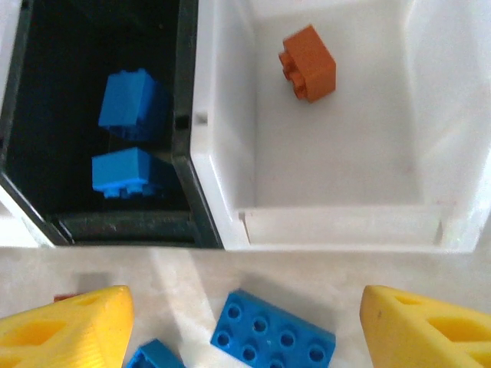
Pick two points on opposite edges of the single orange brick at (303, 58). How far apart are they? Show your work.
True size: about 4.2 cm
Edges: (291, 36), (325, 96)
Size in pixels = sqrt((325 - 291)^2 + (96 - 36)^2) = 69 px
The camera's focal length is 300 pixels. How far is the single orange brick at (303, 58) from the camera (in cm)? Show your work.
Depth = focal length * true size / size in pixels = 300 * 4.2 / 69 = 18.3 cm
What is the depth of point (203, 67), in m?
0.138
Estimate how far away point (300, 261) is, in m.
0.186
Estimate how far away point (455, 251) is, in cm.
13.8
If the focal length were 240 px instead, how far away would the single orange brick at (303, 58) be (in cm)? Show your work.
Depth = focal length * true size / size in pixels = 240 * 4.2 / 69 = 14.6 cm
